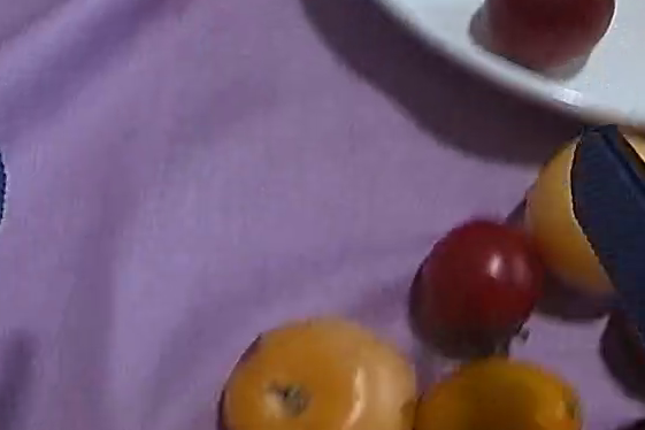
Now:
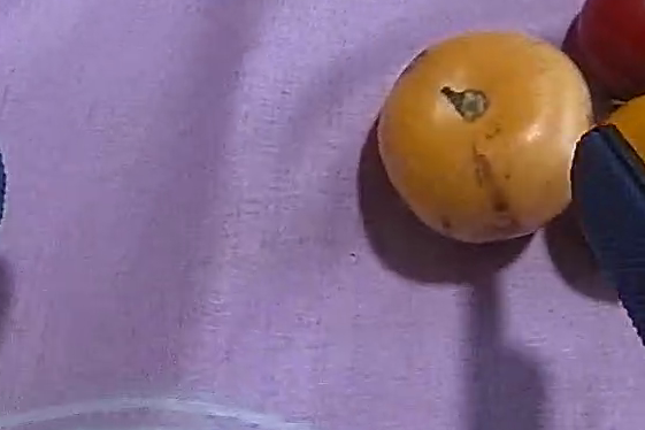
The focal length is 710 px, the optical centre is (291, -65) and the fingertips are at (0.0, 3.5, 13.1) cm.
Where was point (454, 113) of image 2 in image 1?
[279, 408]
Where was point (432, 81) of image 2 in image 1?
[262, 374]
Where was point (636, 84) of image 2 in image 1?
[472, 340]
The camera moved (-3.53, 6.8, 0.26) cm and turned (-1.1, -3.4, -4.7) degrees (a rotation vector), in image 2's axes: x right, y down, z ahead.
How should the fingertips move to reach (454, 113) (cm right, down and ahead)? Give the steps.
Match in image 1: (279, 408)
Lens distortion: too large to triangulate
Estimated depth ≈ 13.0 cm
Right of the camera ≈ 3.1 cm
Down from the camera ≈ 3.4 cm
From the fingertips = (right, down, depth) − fingertips = (3.1, 3.4, 13.0) − (0.0, 3.5, 13.1) = (3.1, -0.1, -0.1) cm
Between the fingers? maybe
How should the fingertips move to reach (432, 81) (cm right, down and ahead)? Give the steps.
Match in image 1: (262, 374)
Lens distortion: too large to triangulate
Estimated depth ≈ 13.8 cm
Right of the camera = (x − centre x) × depth ÷ focal length = (432 − 291) × 13.8 ÷ 710 = 2.7 cm
Down from the camera = (y − centre y) × depth ÷ focal length = (81 − (-65)) × 13.8 ÷ 710 = 2.8 cm
From the fingertips = (right, down, depth) − fingertips = (2.7, 2.8, 13.8) − (0.0, 3.5, 13.1) = (2.7, -0.7, 0.7) cm
Between the fingers? maybe
